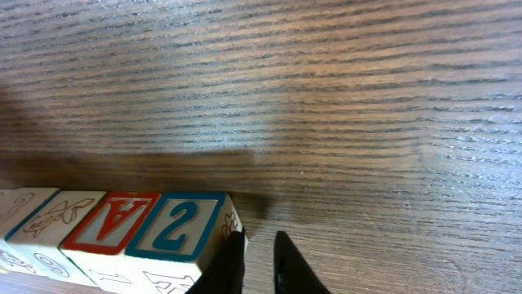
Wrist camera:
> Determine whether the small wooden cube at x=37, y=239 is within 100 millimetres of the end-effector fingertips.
yes
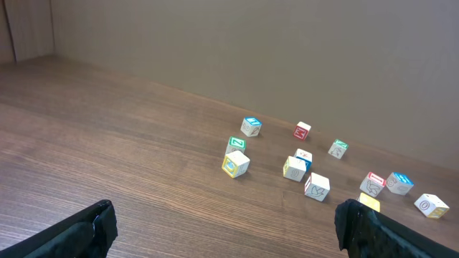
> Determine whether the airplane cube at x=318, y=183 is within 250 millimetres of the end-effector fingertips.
no
